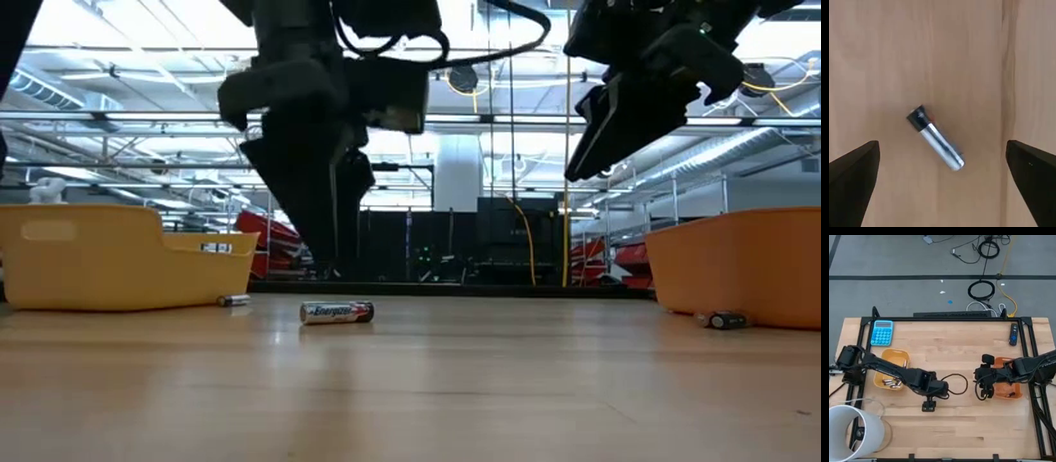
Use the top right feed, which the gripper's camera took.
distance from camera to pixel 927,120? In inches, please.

5.3

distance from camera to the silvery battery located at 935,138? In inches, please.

5.3

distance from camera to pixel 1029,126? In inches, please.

6.0

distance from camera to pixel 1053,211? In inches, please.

3.0

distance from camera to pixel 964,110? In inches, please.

5.8

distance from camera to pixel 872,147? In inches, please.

3.8

